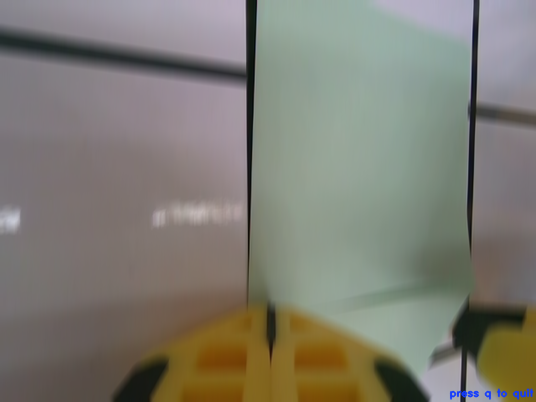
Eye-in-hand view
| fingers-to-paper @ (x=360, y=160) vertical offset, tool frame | up by 1.4 inches |
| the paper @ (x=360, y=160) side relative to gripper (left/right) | right |
